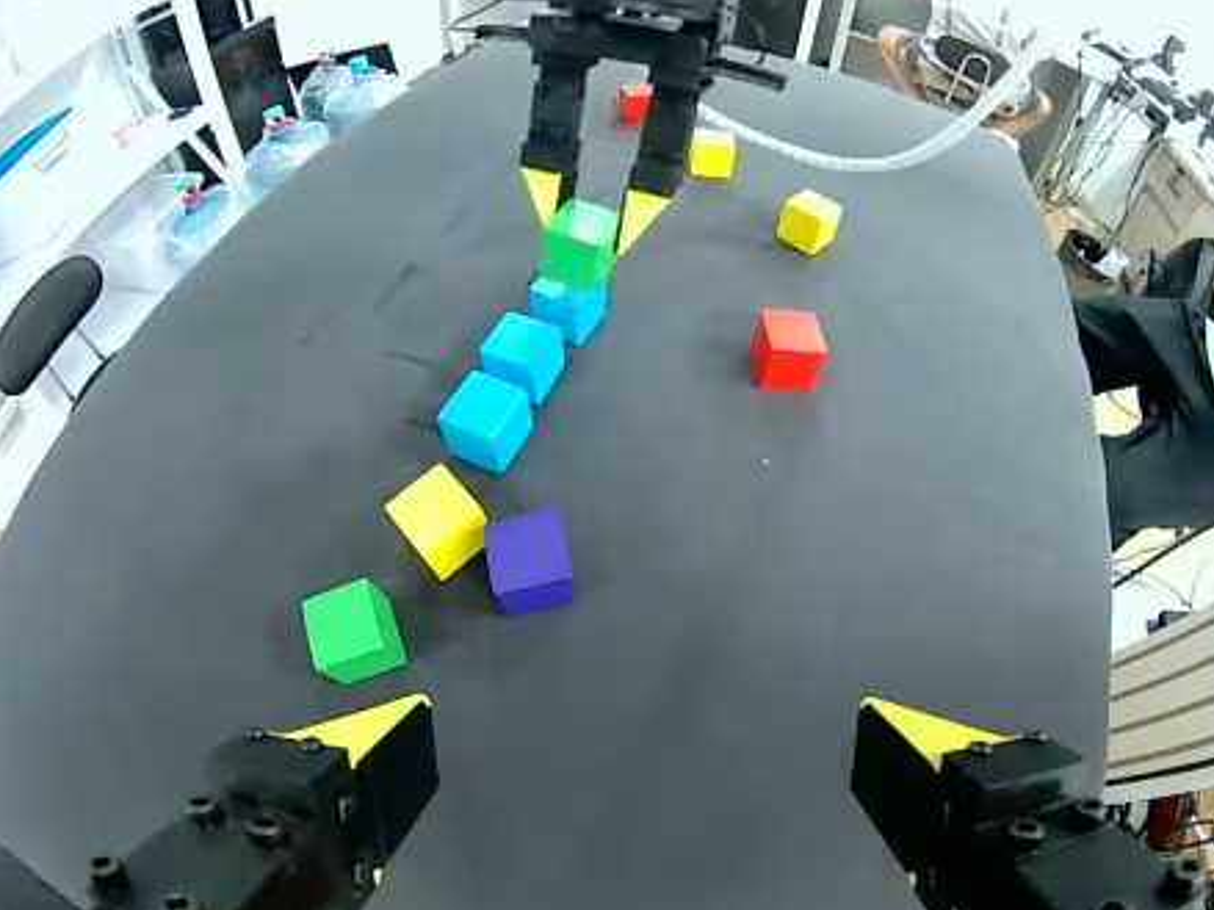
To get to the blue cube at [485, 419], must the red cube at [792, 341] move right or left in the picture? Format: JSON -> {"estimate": "left"}
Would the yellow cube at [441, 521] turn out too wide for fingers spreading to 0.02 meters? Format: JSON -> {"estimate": true}
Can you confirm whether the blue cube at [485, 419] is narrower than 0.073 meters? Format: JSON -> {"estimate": true}
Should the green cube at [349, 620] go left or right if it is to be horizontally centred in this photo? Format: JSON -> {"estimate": "right"}
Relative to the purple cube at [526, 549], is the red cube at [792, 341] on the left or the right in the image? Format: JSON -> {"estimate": "right"}
